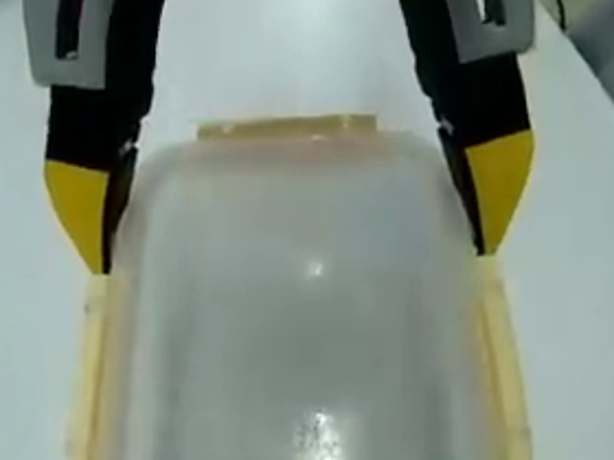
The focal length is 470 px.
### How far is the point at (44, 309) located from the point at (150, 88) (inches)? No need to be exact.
~6 inches.

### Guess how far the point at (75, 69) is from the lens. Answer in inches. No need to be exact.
~4 inches.

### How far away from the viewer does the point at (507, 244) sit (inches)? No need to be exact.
~9 inches.

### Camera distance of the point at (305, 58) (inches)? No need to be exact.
~12 inches.

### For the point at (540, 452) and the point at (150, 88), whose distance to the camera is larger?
The point at (540, 452).

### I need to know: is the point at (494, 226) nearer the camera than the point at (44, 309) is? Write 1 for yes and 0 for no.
1

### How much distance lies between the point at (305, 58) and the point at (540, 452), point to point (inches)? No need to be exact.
~11 inches.

